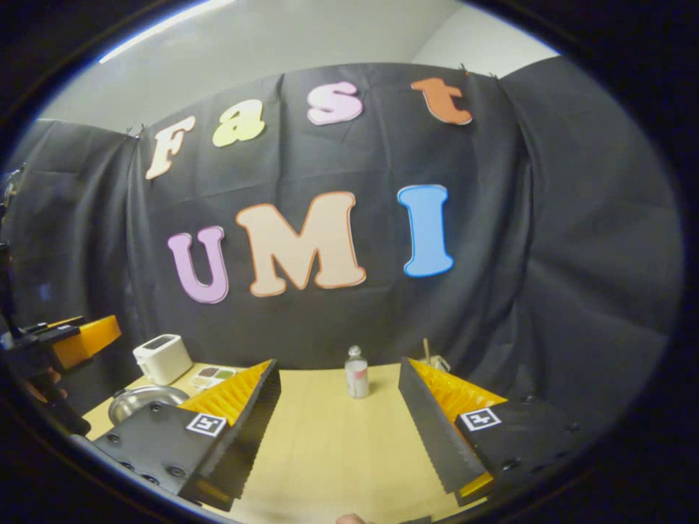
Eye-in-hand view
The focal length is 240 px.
Q1. Which one's nearer, pixel (x=302, y=328) or the wooden table located at (x=322, y=443)?
A1. I'd say the wooden table located at (x=322, y=443).

Q2. dist the bottle located at (x=355, y=372) to pixel (x=340, y=348)?
A2. About 201 millimetres apart.

Q3. Measure pixel (x=292, y=279) to the wooden table located at (x=322, y=443), straight line.
A3. That's roughly 541 millimetres.

Q4. What's the distance from my viewpoint to the bottle located at (x=355, y=372)?
A4. Roughly 558 millimetres from the viewpoint.

Q5. From the camera's point of view, is pixel (x=373, y=423) or pixel (x=406, y=120) farther away?
A5. Pixel (x=406, y=120) is deeper.

Q6. What distance is there between pixel (x=275, y=125) and pixel (x=467, y=365)?
A6. Just about 1264 millimetres.

Q7. At what distance from the camera does pixel (x=467, y=365) appear?
A7. It's about 780 millimetres away.

